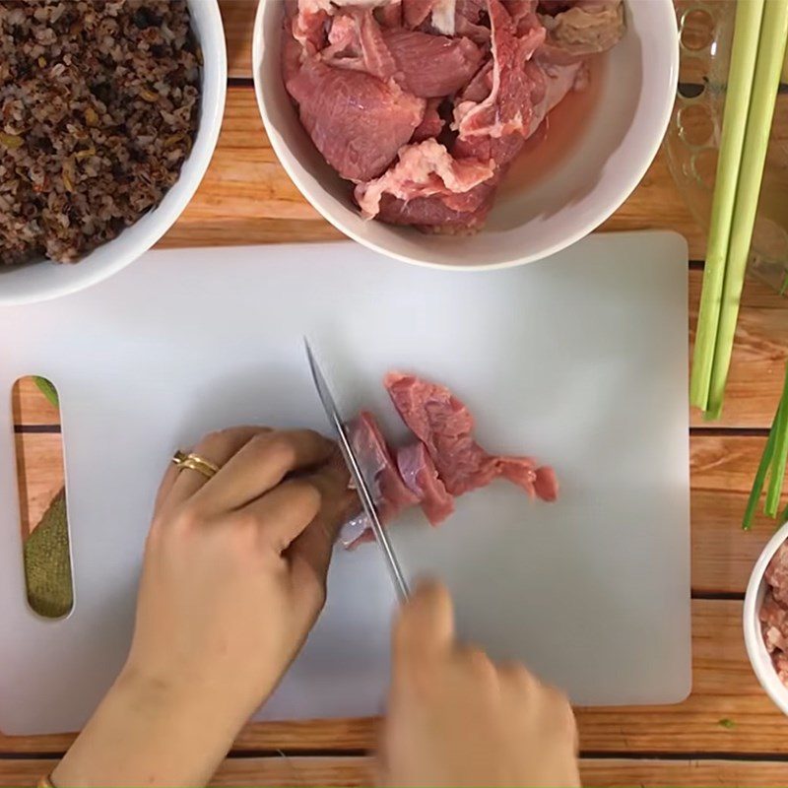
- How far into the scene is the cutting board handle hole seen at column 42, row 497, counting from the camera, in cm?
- It's 68.2 centimeters away.
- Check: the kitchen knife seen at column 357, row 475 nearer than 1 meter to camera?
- yes
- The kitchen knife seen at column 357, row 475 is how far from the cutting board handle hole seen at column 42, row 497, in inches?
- Just about 5.9 inches.
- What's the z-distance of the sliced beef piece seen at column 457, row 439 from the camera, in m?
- It's about 0.671 meters away.
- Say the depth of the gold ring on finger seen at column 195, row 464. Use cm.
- It's about 65.8 centimeters away.
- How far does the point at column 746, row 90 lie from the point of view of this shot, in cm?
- Estimated at 58.3 centimeters.
